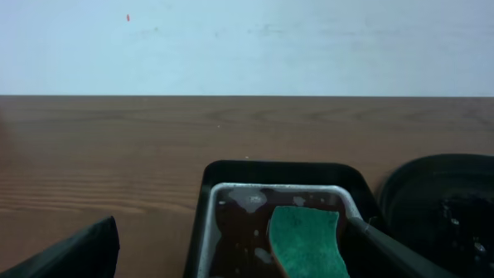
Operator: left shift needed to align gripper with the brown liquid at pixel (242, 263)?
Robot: no
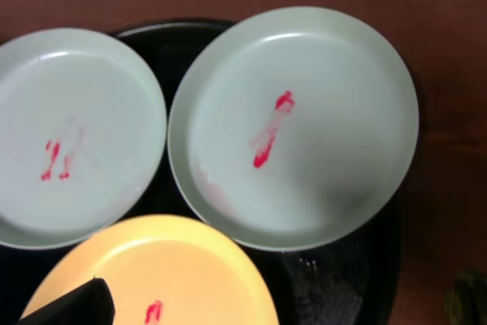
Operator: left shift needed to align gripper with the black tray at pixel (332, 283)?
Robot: no
